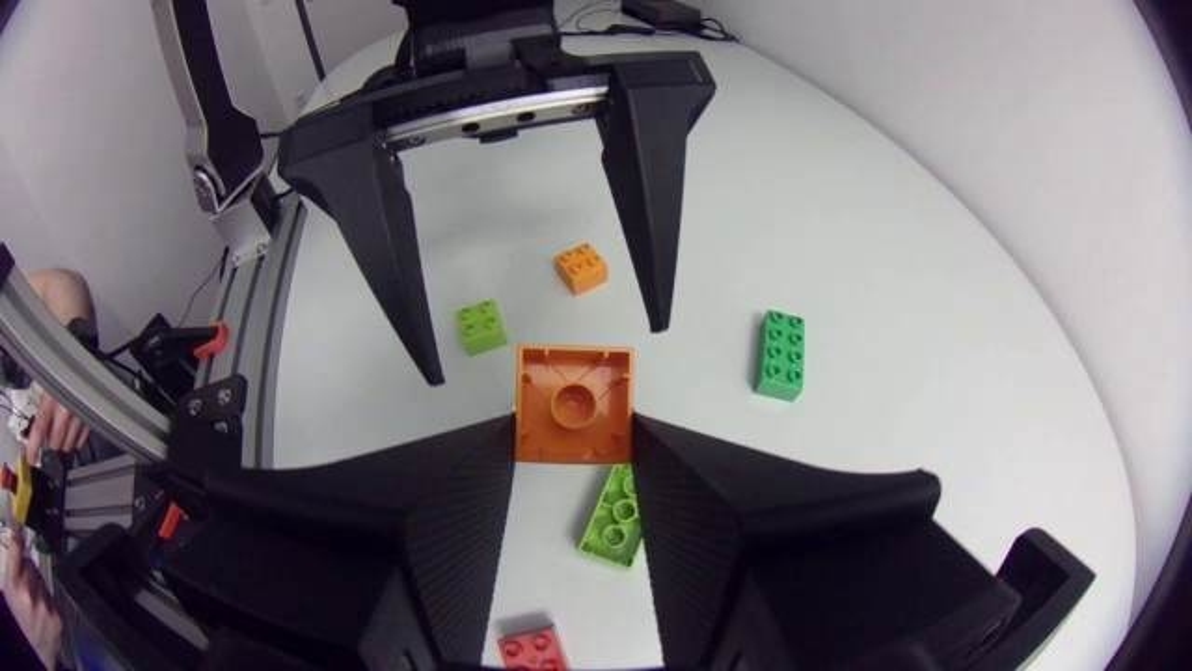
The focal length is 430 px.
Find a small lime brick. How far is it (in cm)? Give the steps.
Location: (483, 325)
Edges: (471, 305), (487, 351)
Apparent size = sqrt((487 - 471)^2 + (351 - 305)^2) = 49 px
True size: about 3.6 cm
Distance from the camera = focal length * true size / apparent size = 430 * 3.6 / 49 = 31.6 cm
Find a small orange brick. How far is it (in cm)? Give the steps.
Location: (582, 267)
Edges: (561, 278), (603, 257)
Apparent size = sqrt((603 - 561)^2 + (278 - 257)^2) = 47 px
True size: about 3.7 cm
Distance from the camera = focal length * true size / apparent size = 430 * 3.7 / 47 = 33.9 cm
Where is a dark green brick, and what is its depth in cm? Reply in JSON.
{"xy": [781, 351], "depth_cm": 27.1}
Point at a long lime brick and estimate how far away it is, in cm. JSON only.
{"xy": [613, 517], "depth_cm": 21.5}
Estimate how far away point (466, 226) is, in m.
0.400
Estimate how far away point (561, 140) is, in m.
0.492
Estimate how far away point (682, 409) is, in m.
0.274
